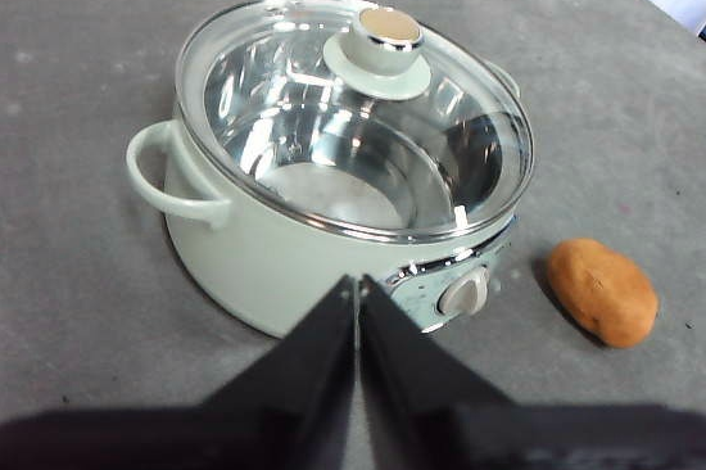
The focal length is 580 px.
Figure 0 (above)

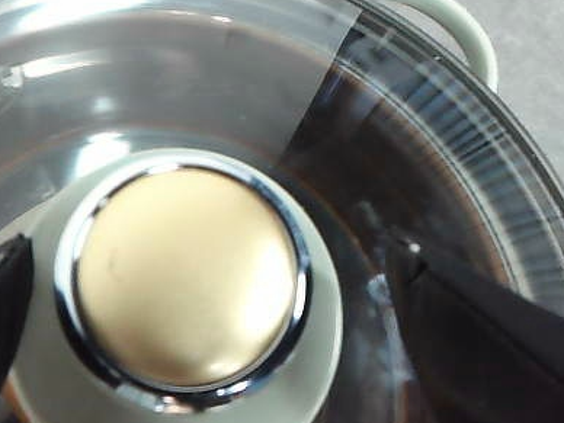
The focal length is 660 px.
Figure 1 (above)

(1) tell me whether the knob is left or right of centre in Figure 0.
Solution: Right.
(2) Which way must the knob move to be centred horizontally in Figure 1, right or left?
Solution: Right.
